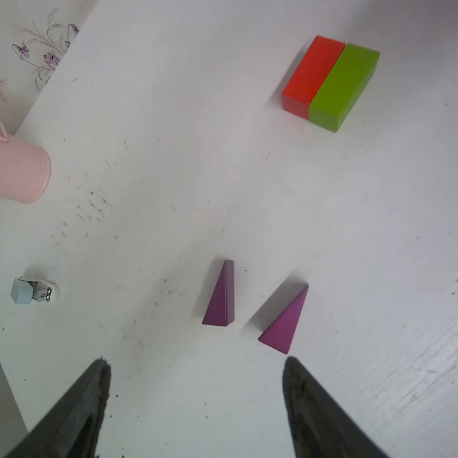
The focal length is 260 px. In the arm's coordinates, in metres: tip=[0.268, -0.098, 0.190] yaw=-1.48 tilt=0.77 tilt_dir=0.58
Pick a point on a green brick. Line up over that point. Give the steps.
Green brick: pixel (350, 75)
Going straight down, the gripper lands at: (271, 313)
Gap right in the picture ≈ 0.084 m
Gap up in the picture ≈ 0.195 m
Picture right, in the arm's axes = (cos(yaw), sin(yaw)) = (cos(-1.48), sin(-1.48)) = (0.091, -0.996)
Picture up, in the arm's axes = (-sin(yaw), cos(yaw)) = (0.996, 0.091)
Move = gap right * picture right + gap up * picture up = 0.084 * (0.091, -0.996) + 0.195 * (0.996, 0.091) = (0.202, -0.066) m
Goal = tip + move = (0.268, -0.098) + (0.202, -0.066) = (0.470, -0.164) m
Distance to move = sqrt(0.202^2 + (-0.066)^2) = 0.213 m
Lined up already (within 0.02 m)? 0.213 >= 0.02, so no
